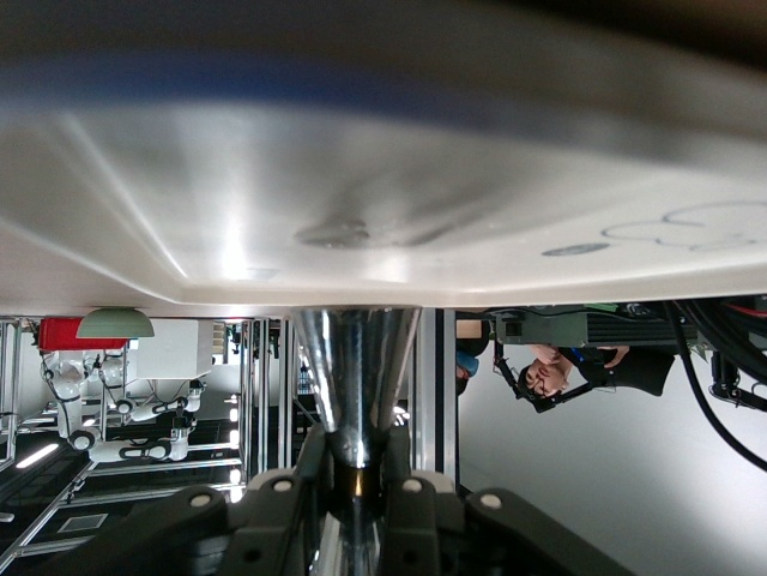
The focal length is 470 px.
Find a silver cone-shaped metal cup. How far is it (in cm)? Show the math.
Location: (357, 347)
Endpoints: (356, 308), (359, 467)
Size in pixels = √((359 − 356)² + (467 − 308)²) = 159 px
Real size ≈ 4.6 cm
Depth = focal length × real size / size in pixels = 470 × 4.6 / 159 = 13.6 cm
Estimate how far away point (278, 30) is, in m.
0.043
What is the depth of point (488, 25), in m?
0.043
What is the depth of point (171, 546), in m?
0.098
